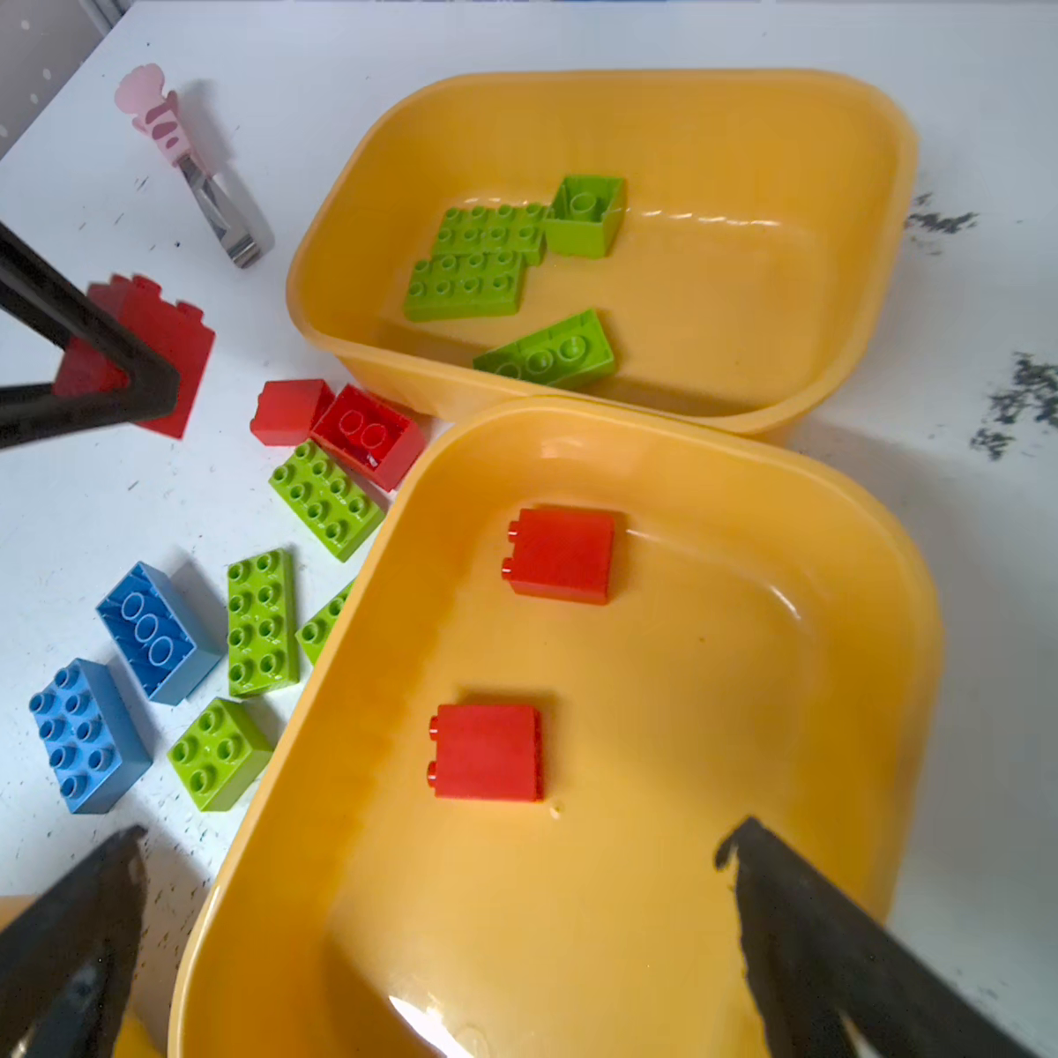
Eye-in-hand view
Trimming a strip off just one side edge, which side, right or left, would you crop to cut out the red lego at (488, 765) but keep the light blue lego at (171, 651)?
right
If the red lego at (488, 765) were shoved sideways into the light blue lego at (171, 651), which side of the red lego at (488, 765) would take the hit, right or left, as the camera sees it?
left
